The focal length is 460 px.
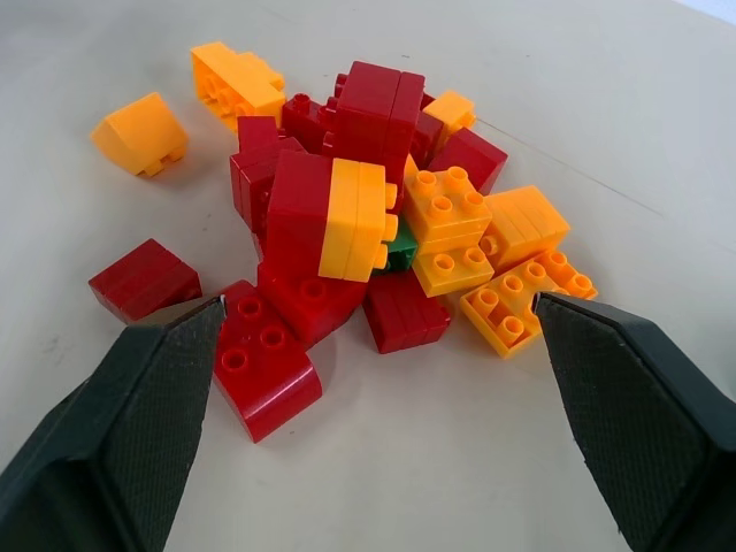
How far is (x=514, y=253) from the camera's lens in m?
0.196

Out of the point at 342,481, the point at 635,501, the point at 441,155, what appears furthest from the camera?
the point at 441,155

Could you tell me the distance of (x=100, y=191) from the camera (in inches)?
8.48

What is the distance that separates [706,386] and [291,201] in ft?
0.358

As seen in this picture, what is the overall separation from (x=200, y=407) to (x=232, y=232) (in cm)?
13.3

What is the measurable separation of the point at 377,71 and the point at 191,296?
111 millimetres

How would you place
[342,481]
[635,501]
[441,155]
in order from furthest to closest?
[441,155] > [342,481] > [635,501]

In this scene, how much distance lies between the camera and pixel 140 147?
207 millimetres

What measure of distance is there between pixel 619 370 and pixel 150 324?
77 millimetres

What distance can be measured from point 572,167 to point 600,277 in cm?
8.2

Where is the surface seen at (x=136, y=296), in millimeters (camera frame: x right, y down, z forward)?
(-83, 8, 166)

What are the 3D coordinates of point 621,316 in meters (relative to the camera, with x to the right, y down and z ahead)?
(0.045, 0.007, 0.079)

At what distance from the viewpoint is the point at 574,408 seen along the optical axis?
0.284 feet

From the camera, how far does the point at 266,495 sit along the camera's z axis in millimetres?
150

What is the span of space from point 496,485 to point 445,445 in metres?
0.021

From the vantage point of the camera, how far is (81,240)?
197mm

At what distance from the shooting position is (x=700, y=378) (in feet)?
0.210

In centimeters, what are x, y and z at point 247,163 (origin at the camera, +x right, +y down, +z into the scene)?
(-4.7, -4.6, 18.7)

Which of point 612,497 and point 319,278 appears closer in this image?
point 612,497

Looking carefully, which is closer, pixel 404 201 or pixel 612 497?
pixel 612 497

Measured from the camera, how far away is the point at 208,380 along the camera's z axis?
9.2cm

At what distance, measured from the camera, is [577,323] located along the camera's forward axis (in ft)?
0.280

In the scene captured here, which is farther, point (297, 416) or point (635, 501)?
point (297, 416)
